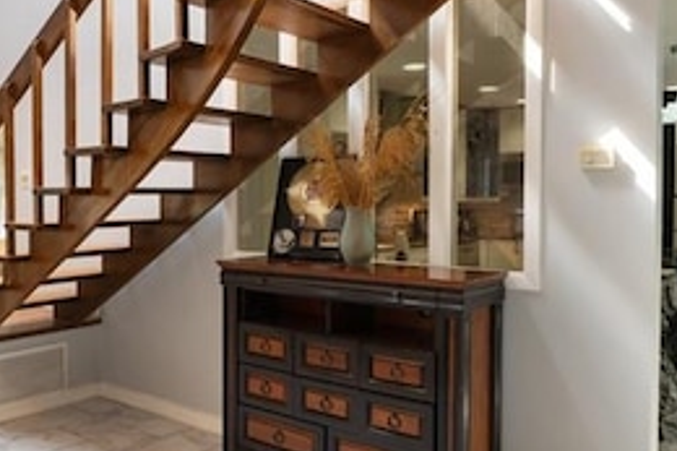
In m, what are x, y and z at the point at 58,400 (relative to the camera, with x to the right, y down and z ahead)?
(-1.84, 1.15, 4.20)

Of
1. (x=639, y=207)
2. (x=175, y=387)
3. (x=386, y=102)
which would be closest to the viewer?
(x=639, y=207)

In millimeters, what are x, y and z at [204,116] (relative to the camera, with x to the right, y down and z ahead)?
(-582, -463, 2823)

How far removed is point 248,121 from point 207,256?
3.74 ft

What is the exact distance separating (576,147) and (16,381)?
3.32 metres

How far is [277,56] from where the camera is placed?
3828 mm

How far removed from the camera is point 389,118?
136 inches

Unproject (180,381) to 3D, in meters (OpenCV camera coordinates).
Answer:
(-1.00, 0.97, 4.12)

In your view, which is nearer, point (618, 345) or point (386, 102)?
point (618, 345)

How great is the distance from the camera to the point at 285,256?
332cm

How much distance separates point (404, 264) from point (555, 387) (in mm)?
768

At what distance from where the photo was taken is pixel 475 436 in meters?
2.90

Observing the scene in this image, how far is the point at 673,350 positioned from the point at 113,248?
3165 millimetres

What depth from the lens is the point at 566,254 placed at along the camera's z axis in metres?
3.01

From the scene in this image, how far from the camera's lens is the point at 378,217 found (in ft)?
11.3

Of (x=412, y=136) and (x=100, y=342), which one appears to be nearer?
(x=412, y=136)

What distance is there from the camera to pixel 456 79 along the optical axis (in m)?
3.22

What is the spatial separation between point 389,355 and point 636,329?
0.90 meters

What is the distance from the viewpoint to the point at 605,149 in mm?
2902

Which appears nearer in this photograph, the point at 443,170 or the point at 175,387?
the point at 443,170

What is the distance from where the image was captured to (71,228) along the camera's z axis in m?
3.20

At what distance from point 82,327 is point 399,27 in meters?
2.88

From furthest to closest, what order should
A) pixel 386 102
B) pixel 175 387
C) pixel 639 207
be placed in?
pixel 175 387 → pixel 386 102 → pixel 639 207
